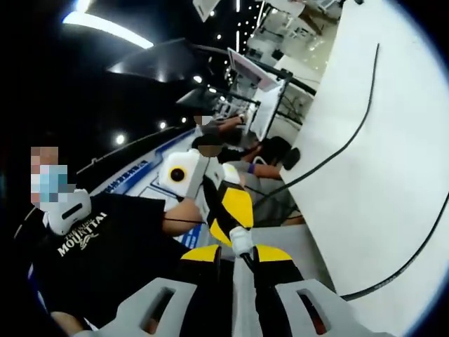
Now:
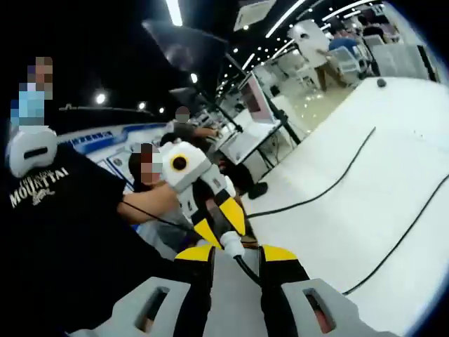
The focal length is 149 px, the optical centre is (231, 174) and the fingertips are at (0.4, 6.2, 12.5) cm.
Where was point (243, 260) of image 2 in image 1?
[250, 257]
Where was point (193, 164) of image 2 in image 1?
[190, 169]
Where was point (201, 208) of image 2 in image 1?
[212, 208]
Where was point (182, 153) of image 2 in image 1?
[175, 164]
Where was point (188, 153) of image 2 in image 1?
[181, 162]
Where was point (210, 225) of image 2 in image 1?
[219, 224]
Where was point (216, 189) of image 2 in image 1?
[217, 183]
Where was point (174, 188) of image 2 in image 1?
[187, 197]
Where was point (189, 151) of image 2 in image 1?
[181, 159]
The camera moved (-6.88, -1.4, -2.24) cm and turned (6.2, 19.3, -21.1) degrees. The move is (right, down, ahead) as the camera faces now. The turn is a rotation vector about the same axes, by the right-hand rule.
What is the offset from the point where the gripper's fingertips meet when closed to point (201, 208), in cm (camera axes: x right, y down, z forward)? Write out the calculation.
Same point in image 1: (212, 208)
Lens distortion: small
Corrected for the turn = (212, 208) rotated by (-6.2, -19.3, 21.1) degrees = (139, 210)
Shift in x = 139 − 201 = -62 px
Pixels from centre = 139 − 231 = -92 px
Depth = (focal length × move right − pixels from centre × move ahead) ÷ shift = (149 × (-6.88) − (-92) × (-2.24)) ÷ (-62) = (-1025.12 − 206.08) ÷ (-62) = -1231.2 ÷ (-62) = 19.9 cm
Right of the camera ≈ -4.1 cm
Down from the camera ≈ 4.8 cm
Offset = (right, down, depth) − fingertips = (-4.1, 4.8, 19.9) − (0.4, 6.2, 12.5) = (-4.5, -1.4, 7.4) cm
Between the fingers? no
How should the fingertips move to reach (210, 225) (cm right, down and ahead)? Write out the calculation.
Same point in image 1: (219, 224)
Lens distortion: small
Corrected for the turn = (219, 224) rotated by (-6.2, -19.3, 21.1) degrees = (140, 230)
Shift in x = 140 − 210 = -70 px
Pixels from centre = 140 − 231 = -91 px
Depth = (focal length × move right − pixels from centre × move ahead) ÷ shift = (149 × (-6.88) − (-91) × (-2.24)) ÷ (-70) = (-1025.12 − 203.84) ÷ (-70) = -1228.96 ÷ (-70) = 17.6 cm
Right of the camera ≈ -2.6 cm
Down from the camera ≈ 6.4 cm
Offset = (right, down, depth) − fingertips = (-2.6, 6.4, 17.6) − (0.4, 6.2, 12.5) = (-3.0, 0.2, 5.1) cm
Between the fingers? no
